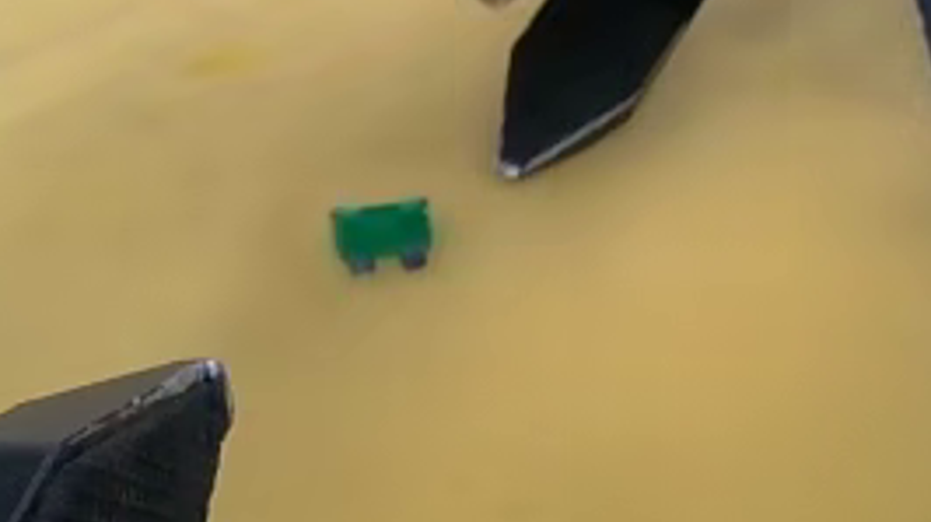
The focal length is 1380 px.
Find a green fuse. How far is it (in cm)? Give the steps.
Location: (376, 232)
Endpoints: (334, 239), (431, 233)
Apparent size = √((431 - 334)² + (239 - 233)²) = 97 px
Real size ≈ 1.9 cm
Distance from the camera = focal length × real size / apparent size = 1380 × 1.9 / 97 = 27.0 cm
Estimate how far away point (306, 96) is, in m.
0.322
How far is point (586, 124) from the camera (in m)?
0.293
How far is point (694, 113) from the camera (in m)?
0.307
